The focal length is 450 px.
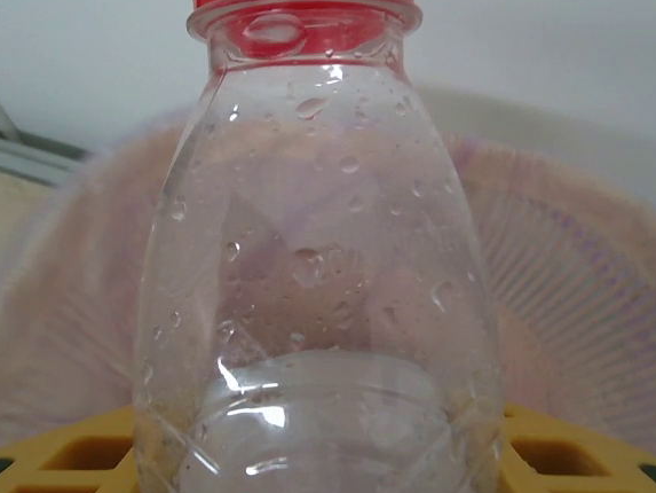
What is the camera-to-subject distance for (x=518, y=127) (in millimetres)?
395

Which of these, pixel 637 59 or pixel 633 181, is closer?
pixel 637 59

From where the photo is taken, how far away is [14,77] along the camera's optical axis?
561 mm

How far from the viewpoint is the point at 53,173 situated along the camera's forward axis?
548 mm

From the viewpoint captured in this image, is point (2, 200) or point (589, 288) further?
point (2, 200)

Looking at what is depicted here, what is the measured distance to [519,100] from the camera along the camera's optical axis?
0.373m

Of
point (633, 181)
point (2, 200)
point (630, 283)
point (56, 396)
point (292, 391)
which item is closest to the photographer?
point (292, 391)

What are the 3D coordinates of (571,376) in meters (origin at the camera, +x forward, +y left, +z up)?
(0.229, -0.124, -0.066)

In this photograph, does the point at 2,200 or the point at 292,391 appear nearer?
the point at 292,391

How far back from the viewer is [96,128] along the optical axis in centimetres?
59.6

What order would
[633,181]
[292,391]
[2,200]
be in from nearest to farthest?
[292,391] < [633,181] < [2,200]

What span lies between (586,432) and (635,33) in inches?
13.15

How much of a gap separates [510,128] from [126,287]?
341 mm

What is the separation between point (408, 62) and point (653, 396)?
0.974 ft

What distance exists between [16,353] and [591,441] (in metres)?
0.163

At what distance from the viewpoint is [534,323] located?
251mm

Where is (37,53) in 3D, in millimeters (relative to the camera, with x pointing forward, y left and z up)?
(508, 335, 222)

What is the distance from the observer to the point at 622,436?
0.193 meters

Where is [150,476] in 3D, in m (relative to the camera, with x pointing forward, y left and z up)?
(0.058, 0.023, -0.030)

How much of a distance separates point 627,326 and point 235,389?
199mm

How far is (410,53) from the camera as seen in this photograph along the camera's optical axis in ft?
1.212

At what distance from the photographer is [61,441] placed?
0.069 m

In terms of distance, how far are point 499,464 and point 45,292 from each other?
0.511 feet
